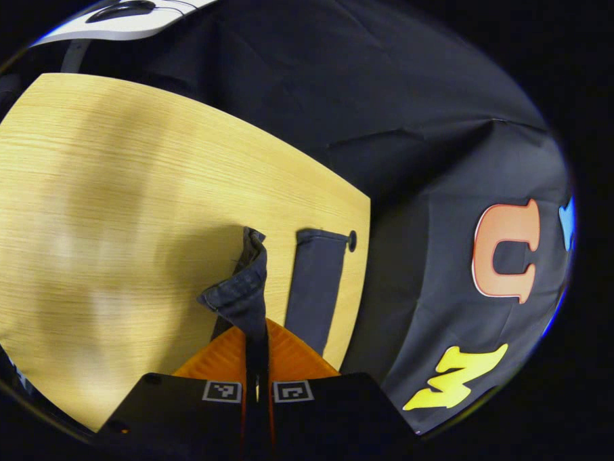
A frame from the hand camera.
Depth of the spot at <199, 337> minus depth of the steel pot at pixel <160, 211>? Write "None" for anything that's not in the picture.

None

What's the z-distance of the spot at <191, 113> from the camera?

172 mm

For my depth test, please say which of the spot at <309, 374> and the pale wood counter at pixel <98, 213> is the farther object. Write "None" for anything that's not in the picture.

the pale wood counter at pixel <98, 213>

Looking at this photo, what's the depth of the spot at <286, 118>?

619 mm

